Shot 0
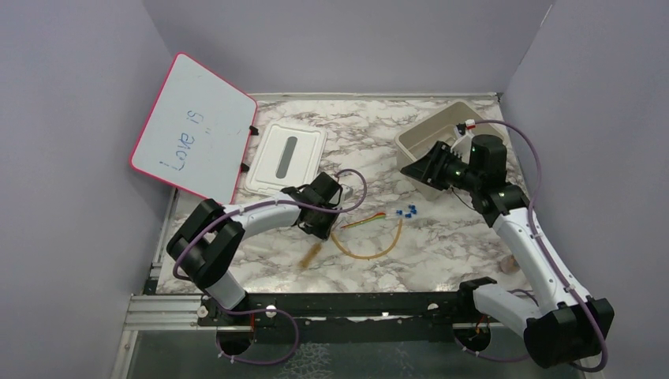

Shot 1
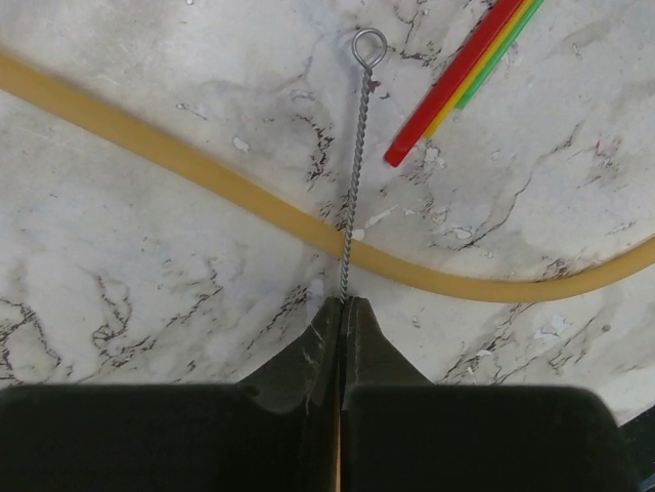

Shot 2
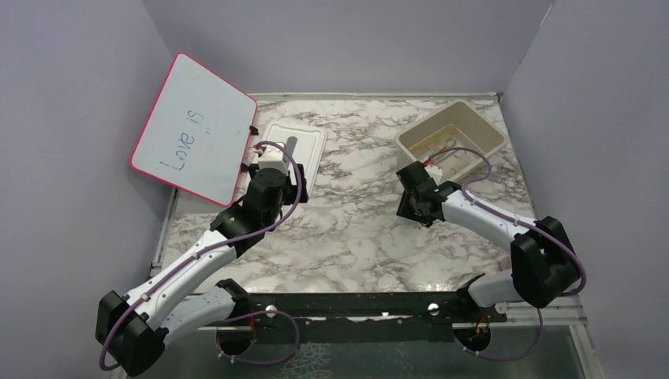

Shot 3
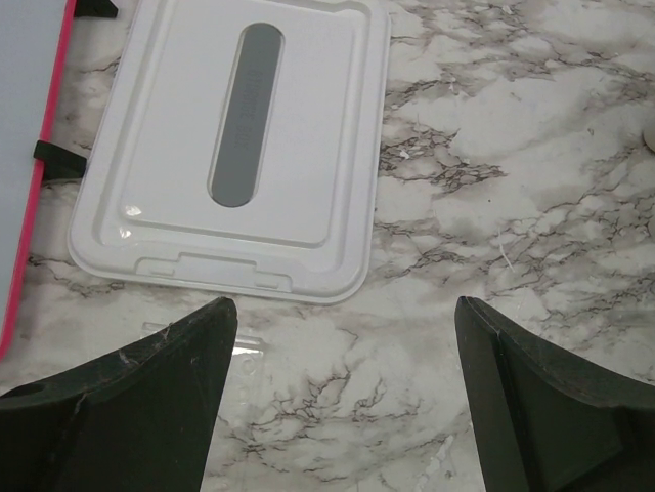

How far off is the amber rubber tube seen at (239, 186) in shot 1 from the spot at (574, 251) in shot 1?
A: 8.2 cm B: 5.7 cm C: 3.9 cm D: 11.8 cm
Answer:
D
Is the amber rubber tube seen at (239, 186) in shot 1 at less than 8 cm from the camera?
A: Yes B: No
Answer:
B
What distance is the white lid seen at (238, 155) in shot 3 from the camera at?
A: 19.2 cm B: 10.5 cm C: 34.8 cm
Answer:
C
